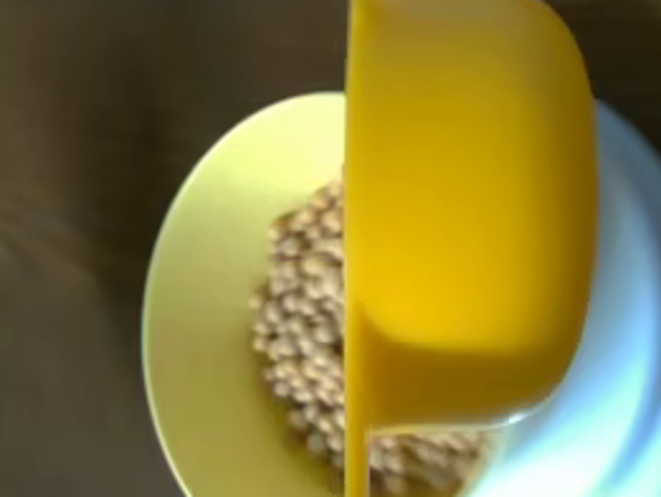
How far into the scene is point (322,346), counting from the camera? Round it.
Approx. 24 cm

How far from the camera would you say point (317,232) is? Round it.
Approx. 24 cm

Could you estimate how far point (229,204) is from the camera? Round it.
Approx. 24 cm

Point (277,206): more than 14 cm from the lens or not? Write 1 for yes and 0 for no.
1

I need to know: is point (236,315) over 10 cm from the camera? Write 1 for yes and 0 for no.
1

